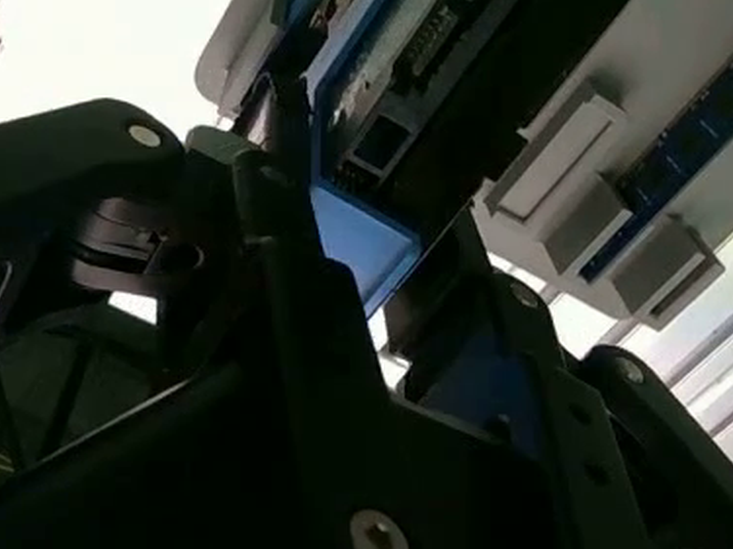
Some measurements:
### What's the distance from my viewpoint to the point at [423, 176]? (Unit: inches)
Estimated at 4.6 in.

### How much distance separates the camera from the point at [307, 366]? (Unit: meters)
About 0.079 m.

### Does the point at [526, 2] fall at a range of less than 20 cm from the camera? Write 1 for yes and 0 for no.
1

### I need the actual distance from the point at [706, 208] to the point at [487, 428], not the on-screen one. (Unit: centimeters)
Straight line: 23.6 cm.

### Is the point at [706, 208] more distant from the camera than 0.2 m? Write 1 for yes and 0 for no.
1

